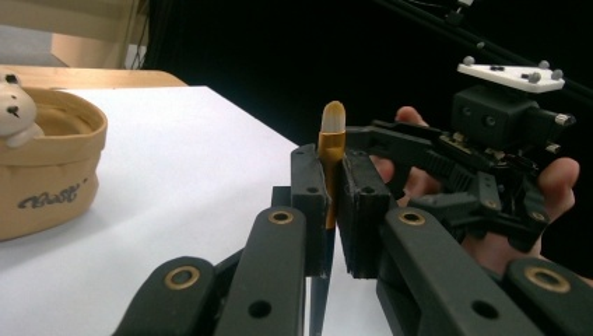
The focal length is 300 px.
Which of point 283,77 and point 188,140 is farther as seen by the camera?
point 283,77

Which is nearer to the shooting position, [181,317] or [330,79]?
[181,317]

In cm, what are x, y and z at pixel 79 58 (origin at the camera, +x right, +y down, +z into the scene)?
(-132.4, -67.0, 183.3)

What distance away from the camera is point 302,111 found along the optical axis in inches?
48.60

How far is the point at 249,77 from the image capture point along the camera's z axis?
1.290 m

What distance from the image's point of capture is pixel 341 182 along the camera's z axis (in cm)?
9.7

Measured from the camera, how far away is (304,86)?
120.7 centimetres

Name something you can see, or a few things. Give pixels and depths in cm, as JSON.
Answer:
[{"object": "pencil", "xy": [330, 150], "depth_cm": 10.2}]

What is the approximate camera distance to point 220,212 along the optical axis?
30.8cm

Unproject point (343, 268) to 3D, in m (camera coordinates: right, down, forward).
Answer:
(0.050, 0.105, 0.320)

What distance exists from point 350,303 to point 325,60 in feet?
3.375

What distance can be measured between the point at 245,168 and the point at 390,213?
33.8 centimetres

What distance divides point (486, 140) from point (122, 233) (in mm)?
271

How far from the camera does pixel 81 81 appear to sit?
1.439 ft

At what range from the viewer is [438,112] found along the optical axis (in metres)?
1.057

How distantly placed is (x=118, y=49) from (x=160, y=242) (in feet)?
6.005

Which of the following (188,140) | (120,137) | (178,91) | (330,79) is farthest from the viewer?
(330,79)

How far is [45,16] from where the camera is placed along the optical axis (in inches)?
52.74
